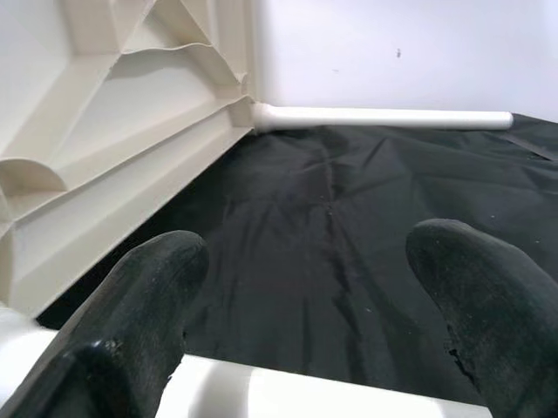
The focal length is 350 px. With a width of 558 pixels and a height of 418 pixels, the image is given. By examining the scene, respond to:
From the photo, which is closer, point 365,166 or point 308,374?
point 308,374

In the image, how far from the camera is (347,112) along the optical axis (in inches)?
22.62

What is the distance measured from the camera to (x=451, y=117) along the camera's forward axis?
0.56 m

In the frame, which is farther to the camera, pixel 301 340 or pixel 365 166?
pixel 365 166

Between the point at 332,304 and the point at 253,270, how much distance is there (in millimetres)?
57

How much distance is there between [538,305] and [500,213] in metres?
0.26

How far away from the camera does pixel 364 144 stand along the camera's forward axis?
47.3 cm

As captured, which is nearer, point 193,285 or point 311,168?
point 193,285

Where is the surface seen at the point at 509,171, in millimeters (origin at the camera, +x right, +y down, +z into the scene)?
(248, -34, 375)

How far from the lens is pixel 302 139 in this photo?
511mm

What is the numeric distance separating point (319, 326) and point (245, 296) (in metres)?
0.05

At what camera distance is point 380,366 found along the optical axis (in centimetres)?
15.2

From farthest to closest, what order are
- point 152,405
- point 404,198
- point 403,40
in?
point 403,40, point 404,198, point 152,405

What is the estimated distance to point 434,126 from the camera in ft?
1.88

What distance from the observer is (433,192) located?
0.32 metres

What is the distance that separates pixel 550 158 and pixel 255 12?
44.4 cm

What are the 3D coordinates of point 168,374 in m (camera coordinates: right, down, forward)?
(-0.024, 0.038, 0.077)

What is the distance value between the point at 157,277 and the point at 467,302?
66 mm

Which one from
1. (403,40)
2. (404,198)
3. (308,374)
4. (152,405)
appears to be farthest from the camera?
(403,40)

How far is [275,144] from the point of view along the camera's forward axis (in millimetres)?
495

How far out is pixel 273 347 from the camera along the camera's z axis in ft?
0.54

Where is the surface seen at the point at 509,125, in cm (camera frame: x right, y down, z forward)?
(37.1, -12.5, 56.2)

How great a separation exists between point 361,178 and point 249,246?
0.528ft
